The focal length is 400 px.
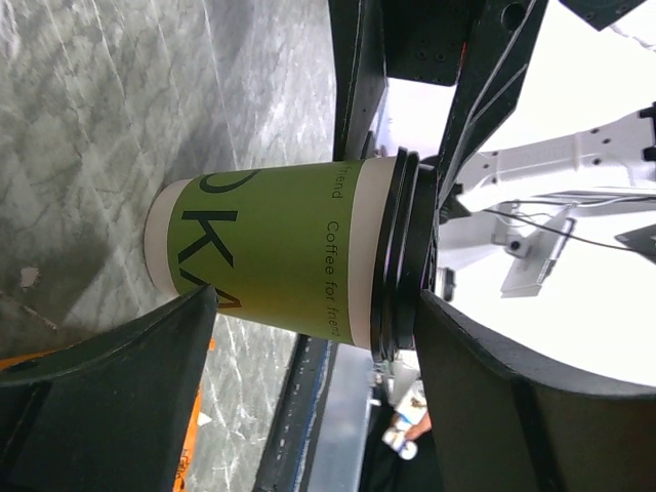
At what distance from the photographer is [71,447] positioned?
0.067 m

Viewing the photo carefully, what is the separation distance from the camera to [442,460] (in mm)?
107

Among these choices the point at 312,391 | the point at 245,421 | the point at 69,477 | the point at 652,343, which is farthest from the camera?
the point at 652,343

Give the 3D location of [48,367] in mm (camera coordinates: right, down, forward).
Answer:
(-52, 22, 74)

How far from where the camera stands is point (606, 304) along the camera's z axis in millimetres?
992

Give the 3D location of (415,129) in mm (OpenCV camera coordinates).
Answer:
(184, -246, 827)

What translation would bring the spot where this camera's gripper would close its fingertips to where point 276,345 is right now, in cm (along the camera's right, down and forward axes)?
(-3.6, 6.3, 18.4)

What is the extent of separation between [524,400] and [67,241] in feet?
0.479

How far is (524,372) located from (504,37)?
0.431 feet

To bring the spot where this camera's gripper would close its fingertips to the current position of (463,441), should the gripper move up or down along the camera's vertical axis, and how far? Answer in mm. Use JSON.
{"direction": "down", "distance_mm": 26}

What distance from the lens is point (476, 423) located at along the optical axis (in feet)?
0.275

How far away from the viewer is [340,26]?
172 millimetres

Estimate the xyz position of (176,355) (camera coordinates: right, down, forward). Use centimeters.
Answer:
(-4.2, 3.0, 11.3)

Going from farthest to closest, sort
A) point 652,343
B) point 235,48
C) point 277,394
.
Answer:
point 652,343 → point 277,394 → point 235,48

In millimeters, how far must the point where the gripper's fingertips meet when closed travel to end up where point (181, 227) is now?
62

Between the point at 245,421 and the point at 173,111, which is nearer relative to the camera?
the point at 173,111

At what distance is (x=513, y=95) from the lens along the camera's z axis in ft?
0.650

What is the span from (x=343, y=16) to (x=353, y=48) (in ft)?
0.043

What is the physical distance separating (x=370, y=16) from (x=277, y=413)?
31.1 centimetres

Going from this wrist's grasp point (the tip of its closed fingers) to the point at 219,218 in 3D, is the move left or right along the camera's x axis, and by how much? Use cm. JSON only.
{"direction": "left", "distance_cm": 3.6}

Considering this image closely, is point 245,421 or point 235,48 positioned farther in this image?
point 245,421

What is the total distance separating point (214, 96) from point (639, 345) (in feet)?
4.059

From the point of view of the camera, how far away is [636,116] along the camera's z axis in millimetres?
393

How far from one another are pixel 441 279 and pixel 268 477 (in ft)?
2.203

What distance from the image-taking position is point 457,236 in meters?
1.216

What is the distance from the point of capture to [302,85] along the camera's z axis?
0.343 metres

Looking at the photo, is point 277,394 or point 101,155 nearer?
point 101,155
